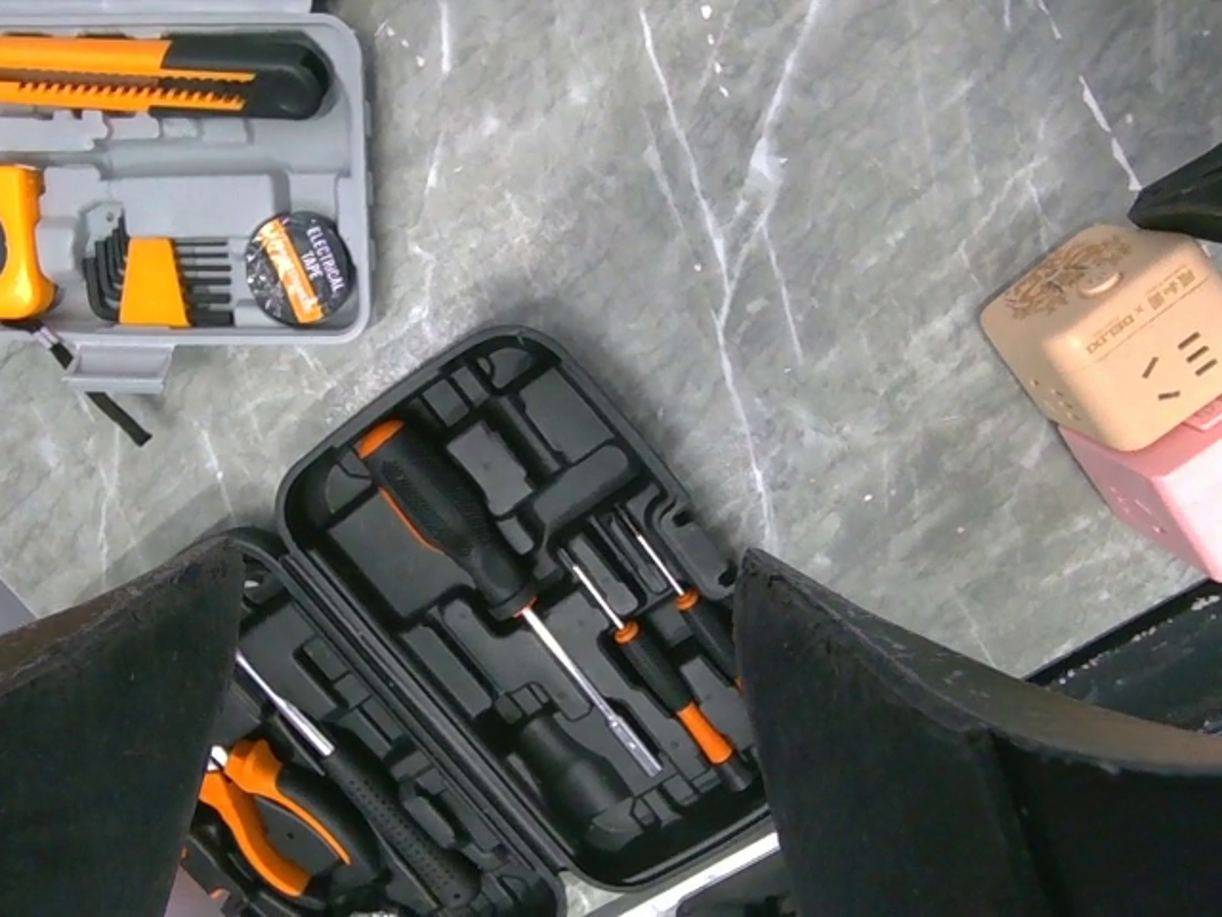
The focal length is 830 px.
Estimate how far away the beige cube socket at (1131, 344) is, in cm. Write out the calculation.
Physical span ≈ 7.5 cm
Opposite edges: (1062, 247), (1183, 417)
Span in pixels = √((1183 - 1062)² + (417 - 247)²) = 209 px
Depth = focal length · physical span / span in pixels = 830 · 7.5 / 209 = 29.8 cm
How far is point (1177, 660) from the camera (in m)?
0.371
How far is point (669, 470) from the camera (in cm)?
33.3
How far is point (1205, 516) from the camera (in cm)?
29.2
